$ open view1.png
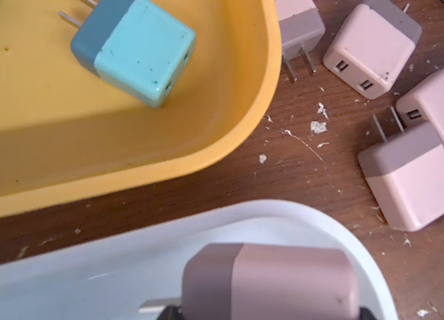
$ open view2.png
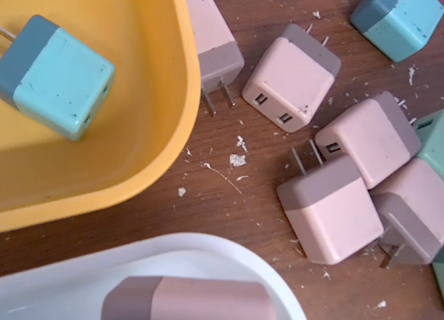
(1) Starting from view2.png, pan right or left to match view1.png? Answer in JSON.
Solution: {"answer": "left"}
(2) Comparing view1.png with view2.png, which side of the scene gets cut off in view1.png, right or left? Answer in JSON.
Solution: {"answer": "right"}
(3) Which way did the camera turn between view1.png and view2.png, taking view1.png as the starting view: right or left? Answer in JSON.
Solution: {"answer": "right"}
